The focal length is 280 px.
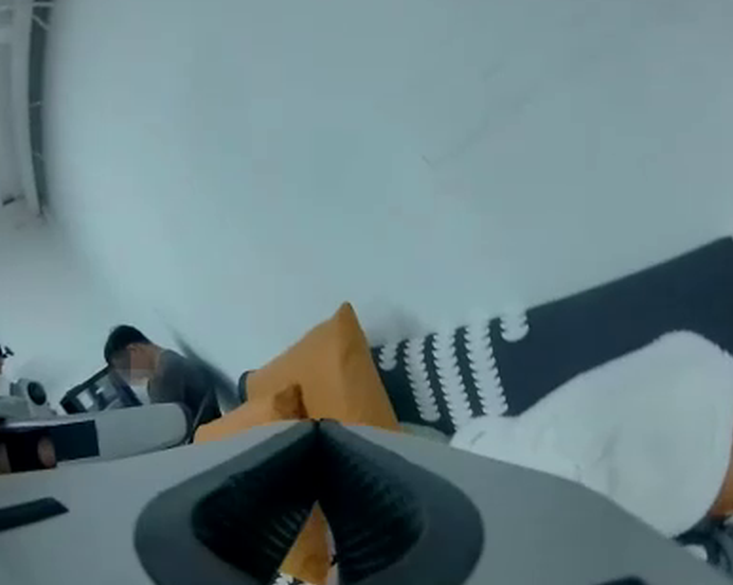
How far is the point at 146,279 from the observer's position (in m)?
1.159

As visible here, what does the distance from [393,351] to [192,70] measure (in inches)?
31.58

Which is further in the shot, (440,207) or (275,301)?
(275,301)

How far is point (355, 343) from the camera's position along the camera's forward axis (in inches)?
19.72

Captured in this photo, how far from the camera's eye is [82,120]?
2.729 ft

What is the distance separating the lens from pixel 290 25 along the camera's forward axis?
1.208 feet

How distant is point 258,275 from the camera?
72.9 centimetres

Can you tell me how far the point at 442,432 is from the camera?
53.5cm

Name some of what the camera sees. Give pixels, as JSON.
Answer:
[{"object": "blanket", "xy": [633, 425]}]

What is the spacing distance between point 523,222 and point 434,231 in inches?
5.40

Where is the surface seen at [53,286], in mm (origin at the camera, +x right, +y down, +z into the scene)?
(-2911, -27, 1751)

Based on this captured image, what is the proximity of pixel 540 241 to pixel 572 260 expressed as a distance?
5.6cm

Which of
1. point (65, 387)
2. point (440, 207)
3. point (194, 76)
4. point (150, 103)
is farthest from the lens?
point (65, 387)

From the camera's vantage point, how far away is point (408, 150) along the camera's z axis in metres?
0.415

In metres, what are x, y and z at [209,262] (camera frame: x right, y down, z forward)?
(-0.493, -0.095, 0.812)

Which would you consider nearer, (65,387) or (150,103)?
(150,103)

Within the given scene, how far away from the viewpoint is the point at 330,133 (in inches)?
17.70

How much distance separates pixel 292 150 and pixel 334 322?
13.30 inches
